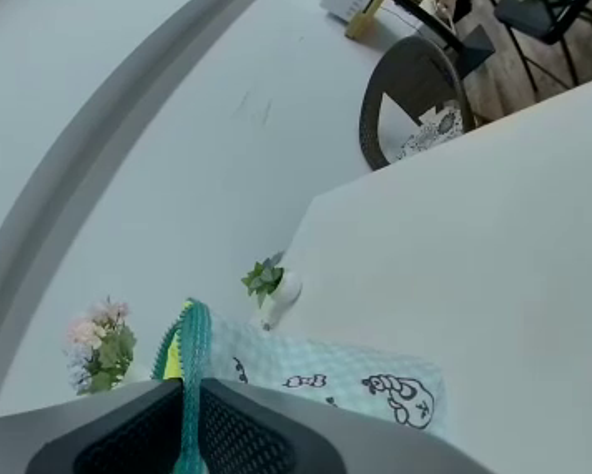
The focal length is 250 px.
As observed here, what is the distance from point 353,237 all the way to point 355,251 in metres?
0.031

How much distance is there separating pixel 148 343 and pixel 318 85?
128.1 cm

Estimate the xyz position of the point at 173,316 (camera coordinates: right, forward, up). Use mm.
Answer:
(-346, 654, -239)

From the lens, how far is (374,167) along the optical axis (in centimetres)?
108.8

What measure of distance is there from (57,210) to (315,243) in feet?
2.533

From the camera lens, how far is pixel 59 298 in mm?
499

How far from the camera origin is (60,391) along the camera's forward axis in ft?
1.432

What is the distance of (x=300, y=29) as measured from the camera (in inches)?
49.19

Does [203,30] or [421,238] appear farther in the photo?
[203,30]

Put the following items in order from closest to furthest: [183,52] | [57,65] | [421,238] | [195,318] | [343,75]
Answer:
[195,318]
[421,238]
[57,65]
[183,52]
[343,75]

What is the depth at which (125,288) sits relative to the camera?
23.80 inches

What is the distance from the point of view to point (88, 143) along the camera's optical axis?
2.051 feet

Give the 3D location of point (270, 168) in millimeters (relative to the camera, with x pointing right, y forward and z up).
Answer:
(-85, 917, 248)

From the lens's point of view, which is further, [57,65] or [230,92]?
[230,92]

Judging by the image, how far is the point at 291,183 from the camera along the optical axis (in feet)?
3.090

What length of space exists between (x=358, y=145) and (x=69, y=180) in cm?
115.7

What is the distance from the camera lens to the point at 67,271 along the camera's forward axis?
52.8 centimetres

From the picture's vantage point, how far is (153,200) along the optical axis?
2.307 feet

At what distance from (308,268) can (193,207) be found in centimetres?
48.2

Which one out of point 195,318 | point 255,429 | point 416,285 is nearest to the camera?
point 255,429

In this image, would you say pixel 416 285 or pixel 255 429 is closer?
pixel 255 429

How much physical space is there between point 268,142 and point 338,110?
0.428m

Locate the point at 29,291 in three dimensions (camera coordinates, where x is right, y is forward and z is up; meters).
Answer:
(-0.771, 0.453, -0.161)
